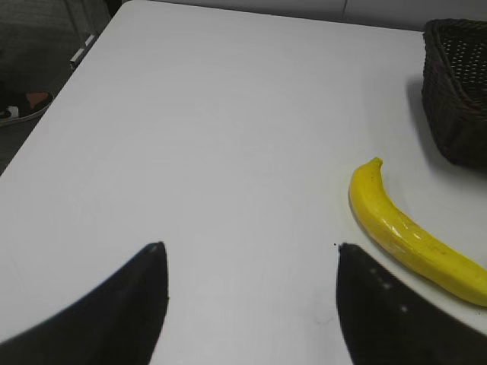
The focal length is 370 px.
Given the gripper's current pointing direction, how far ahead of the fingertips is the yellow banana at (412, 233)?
217 mm
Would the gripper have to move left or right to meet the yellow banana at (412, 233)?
right
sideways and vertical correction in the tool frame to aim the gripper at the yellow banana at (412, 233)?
156 mm right, 109 mm down
